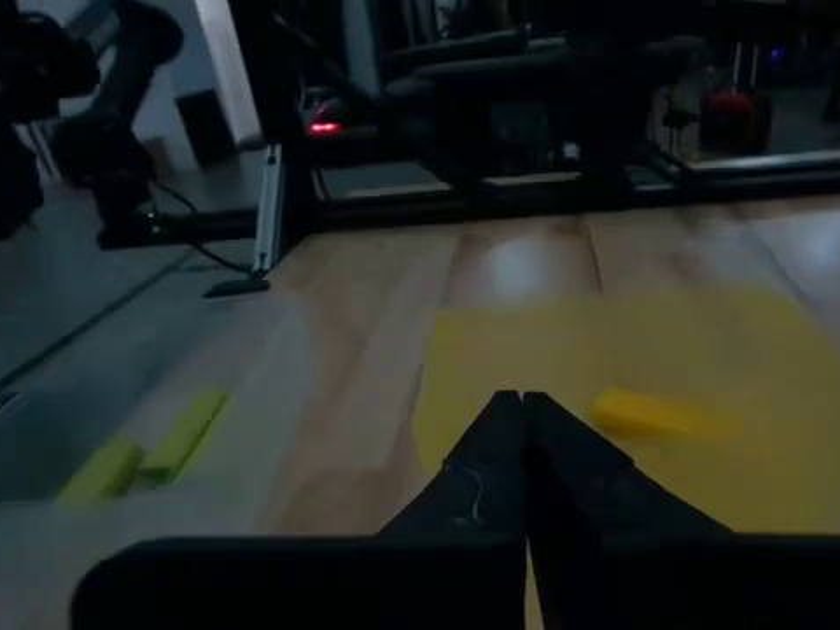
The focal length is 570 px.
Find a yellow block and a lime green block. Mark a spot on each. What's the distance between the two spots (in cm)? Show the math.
Yellow block: at (100, 482), depth ≈ 29.8 cm
Lime green block: at (167, 461), depth ≈ 32.3 cm
Difference across the image ≈ 2.3 cm
Depth difference = 32.3 − 29.8 = 2.5 cm
Distance = √(difference across the image² + depth difference²) = √(2.3² + 2.5²) = 3.4 cm
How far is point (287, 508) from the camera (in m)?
0.29
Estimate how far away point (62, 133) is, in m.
0.67
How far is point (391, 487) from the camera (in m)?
0.30
